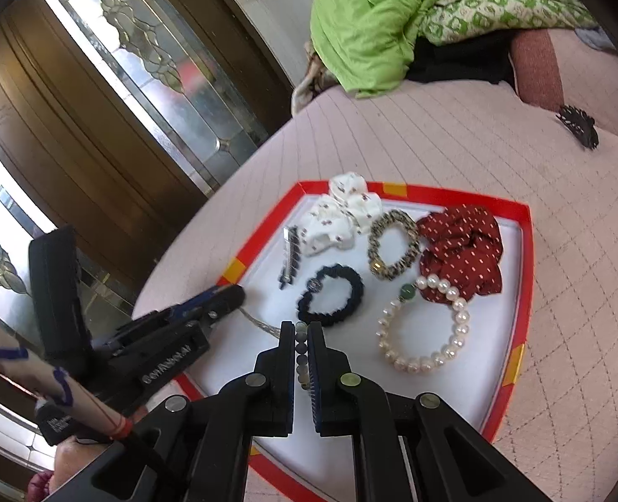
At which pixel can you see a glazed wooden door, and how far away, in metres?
(105, 98), 0.487 metres

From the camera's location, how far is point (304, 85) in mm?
626

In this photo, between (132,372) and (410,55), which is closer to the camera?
(132,372)

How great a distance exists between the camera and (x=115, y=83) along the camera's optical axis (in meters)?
0.496

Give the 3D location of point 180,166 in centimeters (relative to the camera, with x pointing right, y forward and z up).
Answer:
(-42.3, 74.4, 28.5)

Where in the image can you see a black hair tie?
[331,296]

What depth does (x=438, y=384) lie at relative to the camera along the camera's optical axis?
0.137m

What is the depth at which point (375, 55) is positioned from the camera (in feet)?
1.345

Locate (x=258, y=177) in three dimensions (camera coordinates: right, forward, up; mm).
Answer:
(-91, 454, 136)

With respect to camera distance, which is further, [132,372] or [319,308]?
[319,308]

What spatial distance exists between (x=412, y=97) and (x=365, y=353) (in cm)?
46.9

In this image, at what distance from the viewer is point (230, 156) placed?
0.874 metres

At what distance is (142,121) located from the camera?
2.003 feet

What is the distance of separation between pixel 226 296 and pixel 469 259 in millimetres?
177

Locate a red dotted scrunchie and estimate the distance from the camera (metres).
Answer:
[461,250], 0.157 metres

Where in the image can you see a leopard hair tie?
(393, 245)

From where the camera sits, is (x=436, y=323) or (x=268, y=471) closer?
(x=268, y=471)

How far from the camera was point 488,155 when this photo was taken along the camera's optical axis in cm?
25.0

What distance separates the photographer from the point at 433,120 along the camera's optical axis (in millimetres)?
339

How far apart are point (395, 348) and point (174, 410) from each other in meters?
0.148

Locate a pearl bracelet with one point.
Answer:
[426, 329]

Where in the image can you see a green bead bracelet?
(300, 350)

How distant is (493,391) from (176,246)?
0.518 m
